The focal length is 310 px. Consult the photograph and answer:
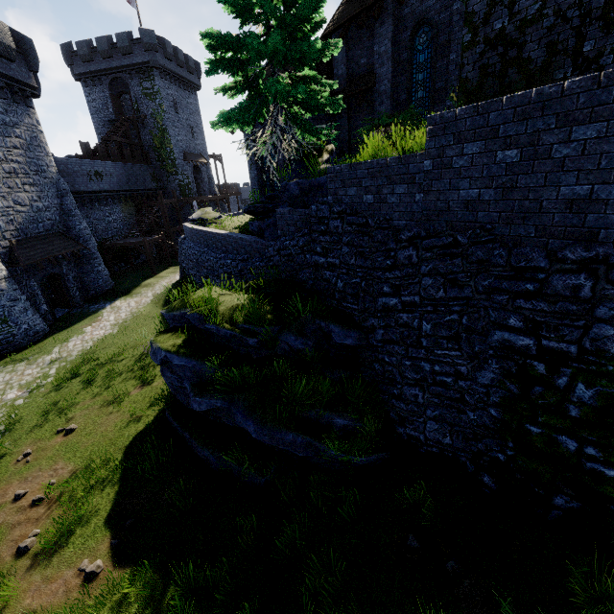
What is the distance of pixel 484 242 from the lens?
5.46 metres

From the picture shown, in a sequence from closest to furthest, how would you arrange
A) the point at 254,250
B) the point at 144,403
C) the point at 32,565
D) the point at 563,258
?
the point at 563,258 → the point at 32,565 → the point at 144,403 → the point at 254,250

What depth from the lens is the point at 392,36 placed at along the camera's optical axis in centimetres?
1336

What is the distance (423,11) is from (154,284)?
78.3 ft

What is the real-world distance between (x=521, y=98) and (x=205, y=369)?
832cm

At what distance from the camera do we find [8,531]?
7.18 meters

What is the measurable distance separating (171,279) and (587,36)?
26.8 meters

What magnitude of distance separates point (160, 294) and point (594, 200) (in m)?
23.2

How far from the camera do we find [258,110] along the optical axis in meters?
10.2

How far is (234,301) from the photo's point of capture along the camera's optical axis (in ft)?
30.9

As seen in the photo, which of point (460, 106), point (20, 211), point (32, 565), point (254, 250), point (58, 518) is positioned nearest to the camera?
point (32, 565)

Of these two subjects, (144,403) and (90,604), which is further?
(144,403)

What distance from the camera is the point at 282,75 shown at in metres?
10.1

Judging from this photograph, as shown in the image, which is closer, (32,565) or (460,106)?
(32,565)

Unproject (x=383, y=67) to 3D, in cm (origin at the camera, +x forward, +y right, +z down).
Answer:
(1403, 349, -1094)

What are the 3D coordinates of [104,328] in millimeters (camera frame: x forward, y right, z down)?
(18172, -12010, 1278)

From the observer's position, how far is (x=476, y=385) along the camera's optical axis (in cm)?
579

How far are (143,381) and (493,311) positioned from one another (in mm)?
12657

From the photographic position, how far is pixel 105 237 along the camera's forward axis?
29.3 meters

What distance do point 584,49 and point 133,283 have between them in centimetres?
2798

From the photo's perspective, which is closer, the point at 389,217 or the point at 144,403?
the point at 389,217

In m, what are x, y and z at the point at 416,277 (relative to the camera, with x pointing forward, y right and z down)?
(6.65, 2.38, -0.63)

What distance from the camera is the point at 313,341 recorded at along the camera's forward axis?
8367 millimetres
